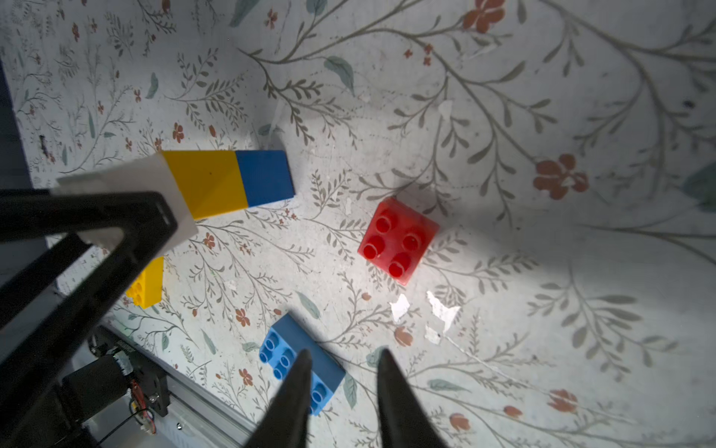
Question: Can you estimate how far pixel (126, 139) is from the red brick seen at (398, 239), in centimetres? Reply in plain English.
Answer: That's roughly 31.4 cm.

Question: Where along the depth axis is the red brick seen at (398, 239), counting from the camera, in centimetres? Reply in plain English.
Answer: The red brick seen at (398, 239) sits about 13.1 cm away.

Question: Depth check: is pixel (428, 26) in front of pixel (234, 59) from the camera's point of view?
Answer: Yes

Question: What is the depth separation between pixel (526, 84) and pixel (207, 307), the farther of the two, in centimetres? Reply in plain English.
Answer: by 14.9 cm

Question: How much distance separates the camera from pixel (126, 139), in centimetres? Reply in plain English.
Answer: Looks like 27.1 cm.

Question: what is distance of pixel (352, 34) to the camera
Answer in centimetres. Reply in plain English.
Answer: Around 14.0 cm.

